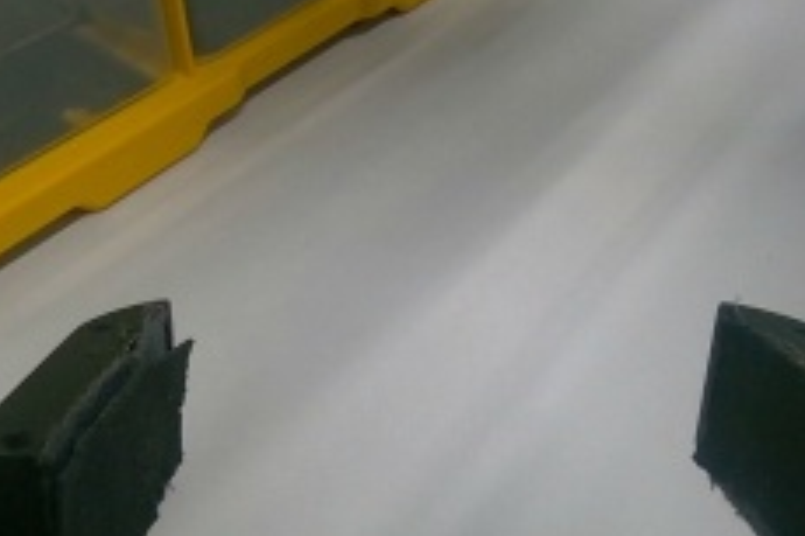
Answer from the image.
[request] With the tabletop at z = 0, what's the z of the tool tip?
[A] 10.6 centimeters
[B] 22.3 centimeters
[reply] [A] 10.6 centimeters
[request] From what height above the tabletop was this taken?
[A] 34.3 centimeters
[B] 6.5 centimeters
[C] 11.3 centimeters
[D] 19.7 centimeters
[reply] [D] 19.7 centimeters
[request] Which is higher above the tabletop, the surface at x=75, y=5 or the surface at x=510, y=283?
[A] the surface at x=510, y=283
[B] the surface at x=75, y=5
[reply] [B] the surface at x=75, y=5
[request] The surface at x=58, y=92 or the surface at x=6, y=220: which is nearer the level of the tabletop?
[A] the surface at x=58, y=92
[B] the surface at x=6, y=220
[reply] [B] the surface at x=6, y=220
